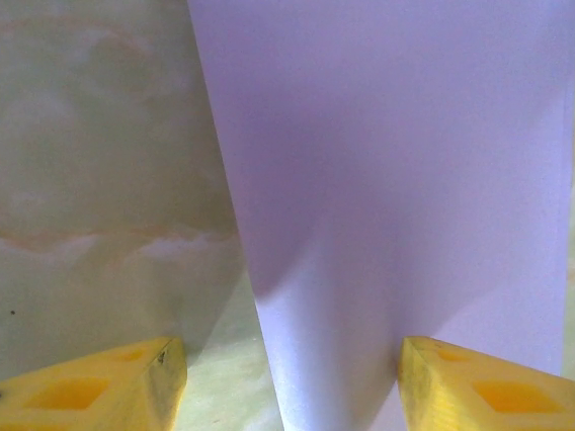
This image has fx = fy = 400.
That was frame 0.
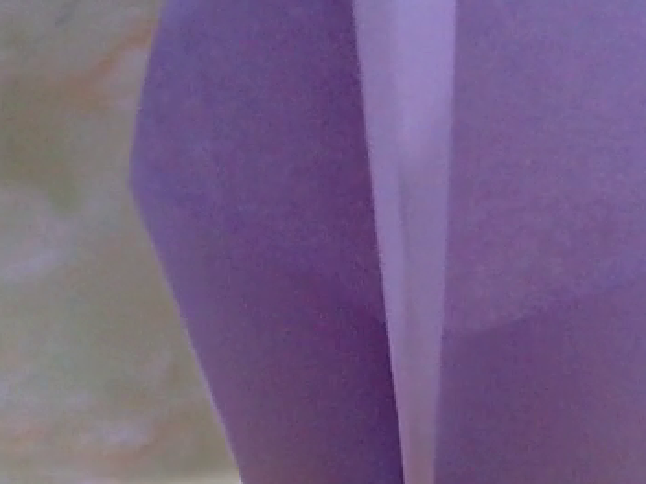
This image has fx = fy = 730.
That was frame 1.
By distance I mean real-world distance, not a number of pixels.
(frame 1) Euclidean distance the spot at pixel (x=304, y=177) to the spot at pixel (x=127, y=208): 3.0 cm.
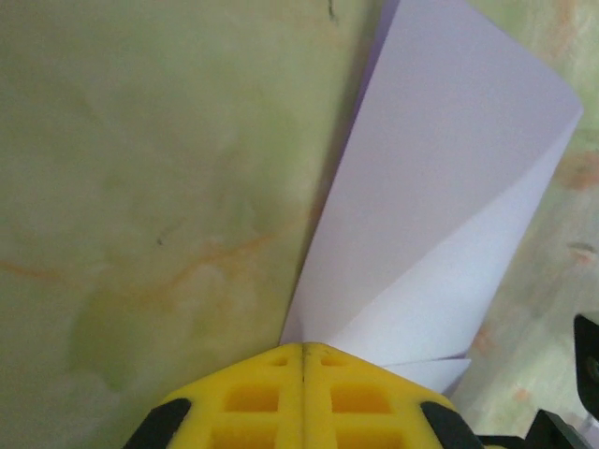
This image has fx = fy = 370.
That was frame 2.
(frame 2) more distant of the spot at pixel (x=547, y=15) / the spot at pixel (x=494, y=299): The spot at pixel (x=494, y=299).
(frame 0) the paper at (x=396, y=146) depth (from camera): 9.0 cm.
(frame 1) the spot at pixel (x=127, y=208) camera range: 11.7 cm.
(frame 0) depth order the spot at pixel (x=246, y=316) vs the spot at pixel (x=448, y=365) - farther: The spot at pixel (x=246, y=316).
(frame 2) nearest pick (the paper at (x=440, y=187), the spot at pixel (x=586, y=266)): The paper at (x=440, y=187).
